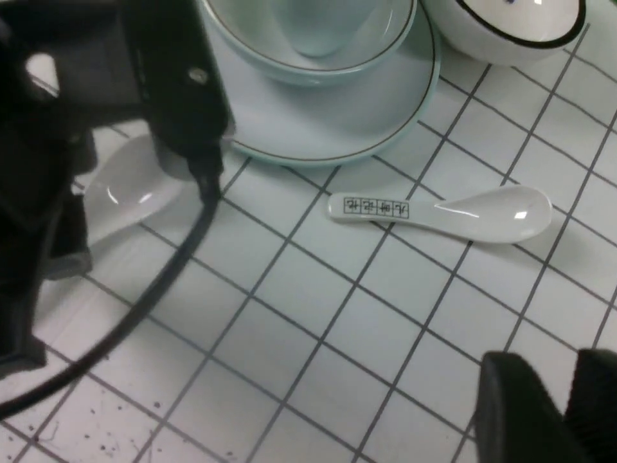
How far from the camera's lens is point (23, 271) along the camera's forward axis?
0.195 metres

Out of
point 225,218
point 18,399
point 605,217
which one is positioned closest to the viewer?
point 18,399

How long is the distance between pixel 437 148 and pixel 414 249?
71 mm

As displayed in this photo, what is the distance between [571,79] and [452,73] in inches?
3.44

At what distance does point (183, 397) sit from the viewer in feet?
0.984

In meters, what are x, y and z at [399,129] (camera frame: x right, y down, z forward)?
(0.054, -0.061, 0.347)

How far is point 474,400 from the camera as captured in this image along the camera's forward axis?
12.54 inches

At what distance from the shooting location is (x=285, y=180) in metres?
0.347

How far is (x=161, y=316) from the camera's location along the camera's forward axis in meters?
0.312

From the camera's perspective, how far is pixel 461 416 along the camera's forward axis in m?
0.315

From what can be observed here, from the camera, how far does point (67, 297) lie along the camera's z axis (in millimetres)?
309

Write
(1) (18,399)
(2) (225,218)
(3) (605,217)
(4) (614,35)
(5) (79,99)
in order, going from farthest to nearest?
(4) (614,35)
(3) (605,217)
(2) (225,218)
(1) (18,399)
(5) (79,99)

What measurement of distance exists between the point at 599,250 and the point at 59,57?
1.043 ft

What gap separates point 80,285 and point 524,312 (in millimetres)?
249

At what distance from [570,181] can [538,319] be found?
0.319 ft

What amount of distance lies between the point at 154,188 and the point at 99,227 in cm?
3.5

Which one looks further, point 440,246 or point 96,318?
point 440,246

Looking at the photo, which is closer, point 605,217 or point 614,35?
point 605,217

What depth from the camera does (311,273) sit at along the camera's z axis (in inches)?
12.98

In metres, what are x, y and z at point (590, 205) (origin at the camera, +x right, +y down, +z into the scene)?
(0.182, -0.017, 0.369)

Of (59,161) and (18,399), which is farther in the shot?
(18,399)

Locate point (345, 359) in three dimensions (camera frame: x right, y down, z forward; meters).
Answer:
(0.020, 0.070, 0.317)

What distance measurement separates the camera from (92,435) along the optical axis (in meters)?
0.289
